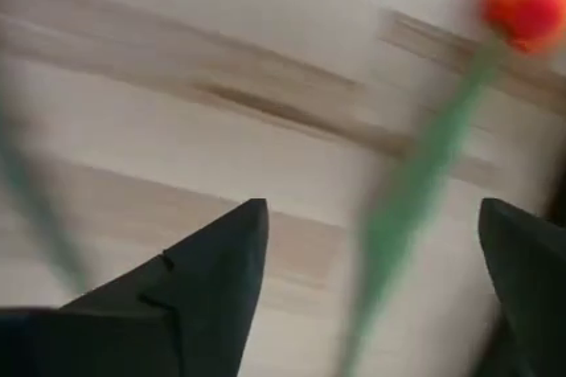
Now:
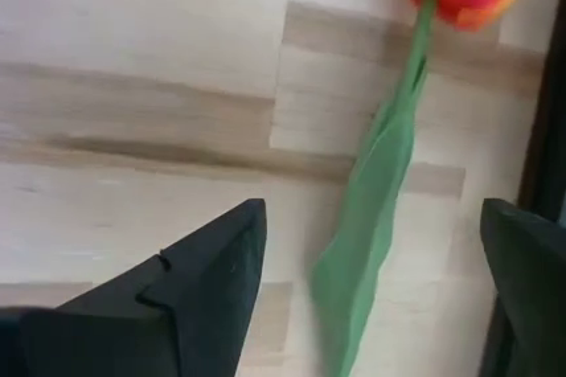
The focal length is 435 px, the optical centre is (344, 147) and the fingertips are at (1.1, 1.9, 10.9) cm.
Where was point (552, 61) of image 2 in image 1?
out of view
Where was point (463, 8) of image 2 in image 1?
[527, 41]
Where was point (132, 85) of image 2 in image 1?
[262, 55]
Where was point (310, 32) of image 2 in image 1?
[401, 34]
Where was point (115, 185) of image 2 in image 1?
[236, 126]
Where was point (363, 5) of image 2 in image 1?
[444, 23]
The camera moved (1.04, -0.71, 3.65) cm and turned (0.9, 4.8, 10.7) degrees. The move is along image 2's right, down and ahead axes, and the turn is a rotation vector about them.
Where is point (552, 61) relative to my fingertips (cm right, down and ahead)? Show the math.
Same point in image 1: out of view, so can't triangulate
Depth ≈ 16.0 cm
Right of the camera = (x − centre x) × depth / focal length = (552 − 344) × 16.0 / 435 = 7.7 cm
Down from the camera = (y − centre y) × depth / focal length = (61 − 147) × 16.0 / 435 = -3.2 cm
Offset = (right, down, depth) − fingertips = (7.7, -3.2, 16.0) − (1.1, 1.9, 10.9) = (6.6, -5.1, 5.1) cm
Would the fingertips close on that exact spot? no
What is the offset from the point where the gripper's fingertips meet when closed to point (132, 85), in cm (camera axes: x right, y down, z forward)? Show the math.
Same point in image 1: (262, 55)
Lens distortion: small
With the camera's turn undone = (262, 55) rotated by (-0.9, -4.8, -10.7) degrees = (209, 81)
Shift in x = 209 − 132 = 77 px
Pixels from centre = 209 − 344 = -135 px
Depth = (focal length × move right − pixels from centre × move ahead) / shift = (435 × 1.04 − (-135) × 3.65) / 77 = (452.4 − (-492.75)) / 77 = 945.15 / 77 = 12.3 cm
Right of the camera = (x − centre x) × depth / focal length = (132 − 344) × 12.3 / 435 = -6.0 cm
Down from the camera = (y − centre y) × depth / focal length = (85 − 147) × 12.3 / 435 = -1.8 cm
Offset = (right, down, depth) − fingertips = (-6.0, -1.8, 12.3) − (1.1, 1.9, 10.9) = (-7.1, -3.7, 1.4) cm
Would the fingertips close on that exact spot? no
